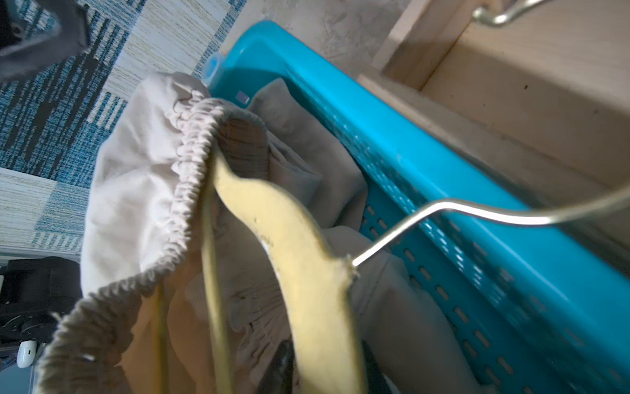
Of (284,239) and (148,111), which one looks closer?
(284,239)

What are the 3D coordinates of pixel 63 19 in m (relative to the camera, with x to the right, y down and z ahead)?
(-0.116, -0.076, 0.130)

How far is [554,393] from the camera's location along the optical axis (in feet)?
0.416

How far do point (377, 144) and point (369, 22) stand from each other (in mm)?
224

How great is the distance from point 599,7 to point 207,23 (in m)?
0.562

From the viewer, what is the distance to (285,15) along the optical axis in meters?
0.380

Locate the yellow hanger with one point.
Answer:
(318,300)

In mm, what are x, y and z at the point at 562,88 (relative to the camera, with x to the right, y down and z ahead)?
(147, -60, 157)

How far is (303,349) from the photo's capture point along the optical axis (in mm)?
79

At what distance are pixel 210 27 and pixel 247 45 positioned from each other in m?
0.421

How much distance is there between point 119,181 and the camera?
6.61 inches

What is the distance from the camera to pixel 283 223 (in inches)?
3.70

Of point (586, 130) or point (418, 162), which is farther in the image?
point (586, 130)

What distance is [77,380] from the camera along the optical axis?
0.092 metres

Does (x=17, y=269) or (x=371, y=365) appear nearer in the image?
(x=371, y=365)

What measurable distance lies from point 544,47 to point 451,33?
59 millimetres

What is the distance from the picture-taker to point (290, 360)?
0.083 metres

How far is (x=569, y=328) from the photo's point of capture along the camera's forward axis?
0.069 meters
